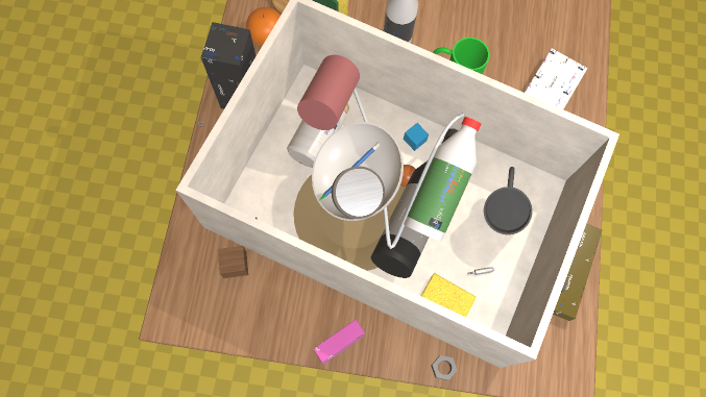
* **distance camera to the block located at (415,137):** 4.1 ft
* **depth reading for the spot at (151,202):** 7.3 ft
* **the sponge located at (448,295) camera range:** 3.8 ft
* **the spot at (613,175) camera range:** 7.5 ft
